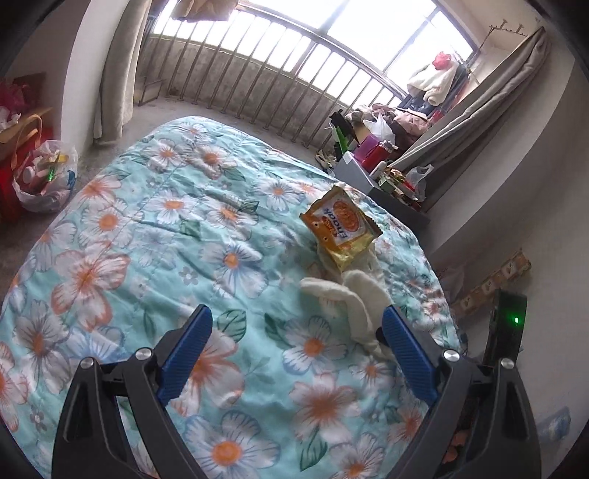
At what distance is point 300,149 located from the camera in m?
2.046

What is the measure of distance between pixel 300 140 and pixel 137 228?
2229mm

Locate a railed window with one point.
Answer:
[294, 74]

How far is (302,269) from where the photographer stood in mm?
240

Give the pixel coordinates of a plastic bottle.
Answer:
(554, 424)

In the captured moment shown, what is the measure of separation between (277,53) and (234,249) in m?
2.098

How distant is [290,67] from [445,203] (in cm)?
169.9

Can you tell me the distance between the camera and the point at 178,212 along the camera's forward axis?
20.5cm

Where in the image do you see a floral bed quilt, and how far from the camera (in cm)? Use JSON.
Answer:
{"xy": [154, 236], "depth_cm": 17.4}

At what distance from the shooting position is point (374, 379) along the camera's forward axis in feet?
0.633

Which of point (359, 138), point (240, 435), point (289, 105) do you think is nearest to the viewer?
point (240, 435)

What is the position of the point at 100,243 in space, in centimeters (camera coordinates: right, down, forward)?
(-16.3, -0.5, 13.9)

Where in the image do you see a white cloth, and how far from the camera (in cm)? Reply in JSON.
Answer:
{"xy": [349, 295], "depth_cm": 21.1}

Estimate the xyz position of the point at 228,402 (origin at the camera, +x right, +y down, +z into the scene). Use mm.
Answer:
(-45, 105, 124)

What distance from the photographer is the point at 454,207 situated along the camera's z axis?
117.3cm

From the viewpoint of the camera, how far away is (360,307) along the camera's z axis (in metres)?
0.211

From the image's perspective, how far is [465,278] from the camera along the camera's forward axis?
1416mm

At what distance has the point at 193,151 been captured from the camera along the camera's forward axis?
0.911 ft

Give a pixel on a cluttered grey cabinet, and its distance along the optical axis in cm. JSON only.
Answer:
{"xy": [371, 177], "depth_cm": 102.0}

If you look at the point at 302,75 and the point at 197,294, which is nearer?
the point at 197,294

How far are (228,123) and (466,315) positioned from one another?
2.408 m

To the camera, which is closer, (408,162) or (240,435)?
(240,435)
